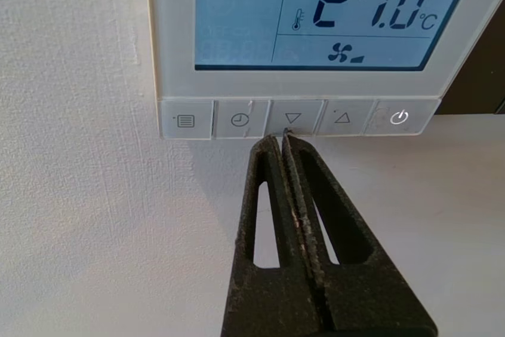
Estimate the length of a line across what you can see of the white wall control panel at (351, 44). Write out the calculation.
Physical size ≈ 8.4 cm
Endpoints: (153, 44), (474, 44)
Size in pixels = 474 - 153 = 321 px
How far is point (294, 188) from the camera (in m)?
0.101
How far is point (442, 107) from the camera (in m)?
0.128
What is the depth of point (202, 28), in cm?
9.0
